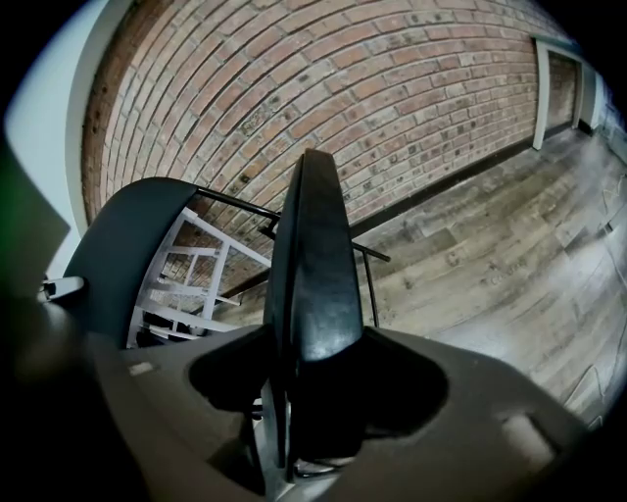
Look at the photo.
Prompt: For this image, determine the depth of the point at 425,201.
Options: 159 centimeters | 104 centimeters | 245 centimeters | 67 centimeters
Response: 67 centimeters

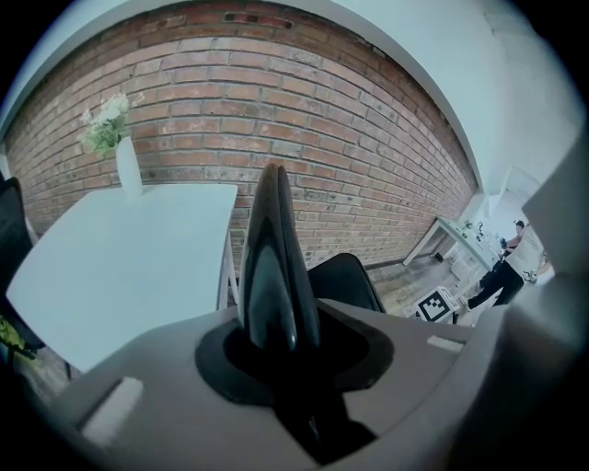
Prompt: For this image, determine the depth of the point at 306,214.
Options: 70 centimeters | 32 centimeters
Response: 70 centimeters

